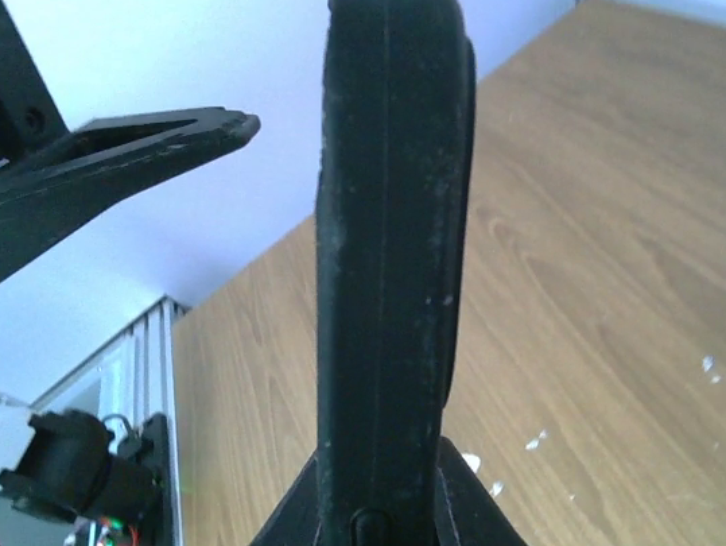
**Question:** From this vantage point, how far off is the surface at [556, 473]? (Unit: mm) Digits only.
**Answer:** 340

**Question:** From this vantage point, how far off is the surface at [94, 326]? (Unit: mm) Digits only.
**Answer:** 772

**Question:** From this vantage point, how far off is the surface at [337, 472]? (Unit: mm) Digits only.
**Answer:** 56

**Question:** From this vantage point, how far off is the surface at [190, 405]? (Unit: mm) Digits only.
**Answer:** 602

